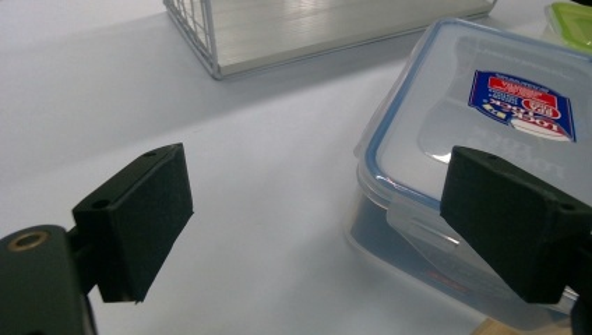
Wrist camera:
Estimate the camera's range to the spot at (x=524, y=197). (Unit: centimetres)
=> 7 cm
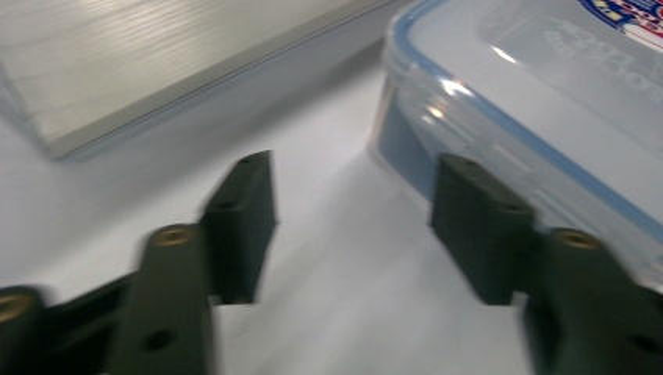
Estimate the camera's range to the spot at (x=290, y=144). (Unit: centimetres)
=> 17 cm
